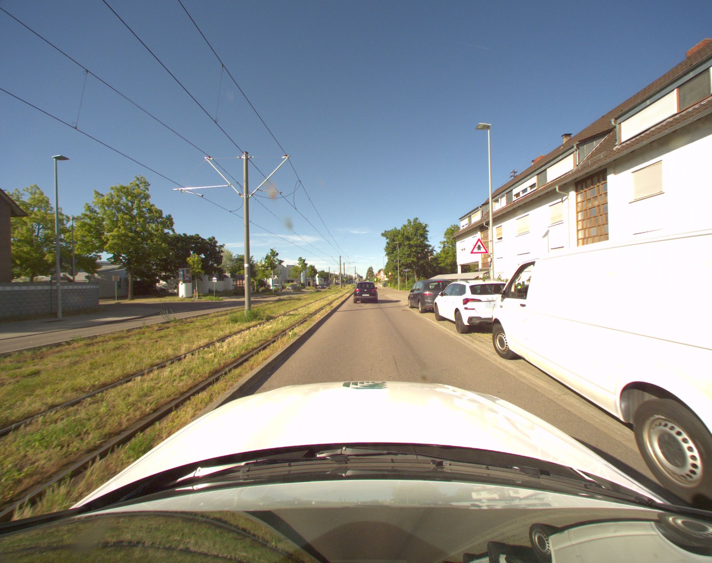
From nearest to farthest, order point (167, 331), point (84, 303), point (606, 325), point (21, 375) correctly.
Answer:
point (606, 325) → point (21, 375) → point (167, 331) → point (84, 303)

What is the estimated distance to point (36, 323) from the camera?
12813 mm

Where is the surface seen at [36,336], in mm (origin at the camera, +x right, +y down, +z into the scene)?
(-12254, 2109, 10070)

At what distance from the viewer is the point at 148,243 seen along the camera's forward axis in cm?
3147

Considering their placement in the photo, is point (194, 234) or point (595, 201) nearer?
point (595, 201)

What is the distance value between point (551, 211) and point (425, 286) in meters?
11.2

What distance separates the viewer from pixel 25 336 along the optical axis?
10094 millimetres

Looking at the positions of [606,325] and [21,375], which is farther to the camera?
[21,375]

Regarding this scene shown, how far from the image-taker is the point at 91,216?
3036 cm

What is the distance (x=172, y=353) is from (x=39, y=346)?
5.19 metres

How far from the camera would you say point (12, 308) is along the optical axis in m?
12.9

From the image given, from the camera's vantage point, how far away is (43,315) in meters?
14.0

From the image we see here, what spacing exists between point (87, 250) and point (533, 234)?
1697 inches

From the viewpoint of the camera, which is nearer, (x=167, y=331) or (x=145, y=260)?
(x=167, y=331)

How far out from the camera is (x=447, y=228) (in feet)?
162

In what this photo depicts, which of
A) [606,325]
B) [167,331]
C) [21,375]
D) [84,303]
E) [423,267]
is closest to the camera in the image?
[606,325]

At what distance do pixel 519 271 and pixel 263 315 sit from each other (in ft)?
34.9

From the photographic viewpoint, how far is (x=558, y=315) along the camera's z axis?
10.4 ft

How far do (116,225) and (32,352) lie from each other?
3277cm

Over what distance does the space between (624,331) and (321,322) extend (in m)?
8.94

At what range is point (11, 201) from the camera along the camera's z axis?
682 inches

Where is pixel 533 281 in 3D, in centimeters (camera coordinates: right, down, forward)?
(256, 2, 395)

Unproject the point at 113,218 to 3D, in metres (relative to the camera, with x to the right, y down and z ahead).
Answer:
(-27.82, -6.78, 29.93)
